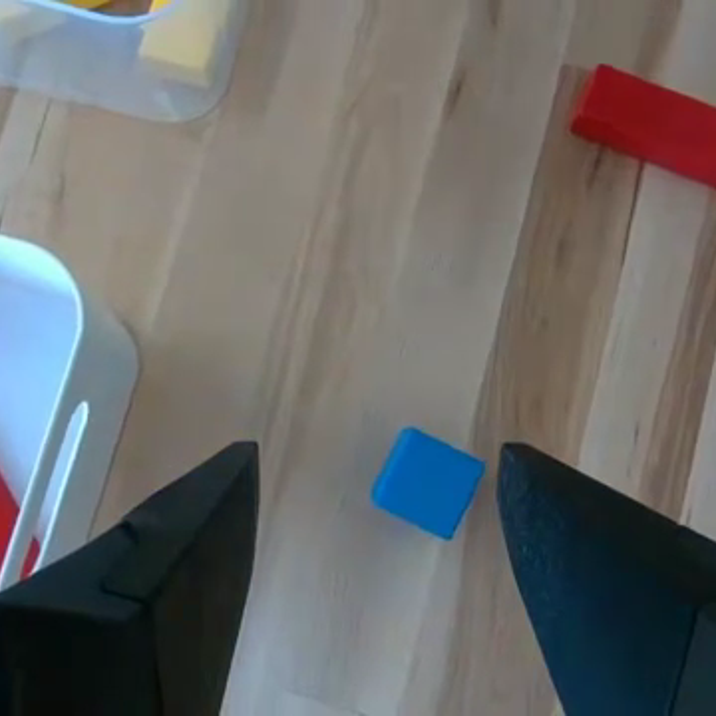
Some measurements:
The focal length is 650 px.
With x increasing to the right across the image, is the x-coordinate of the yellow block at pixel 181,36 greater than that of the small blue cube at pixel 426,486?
no
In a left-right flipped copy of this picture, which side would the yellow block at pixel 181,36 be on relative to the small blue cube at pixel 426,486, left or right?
right
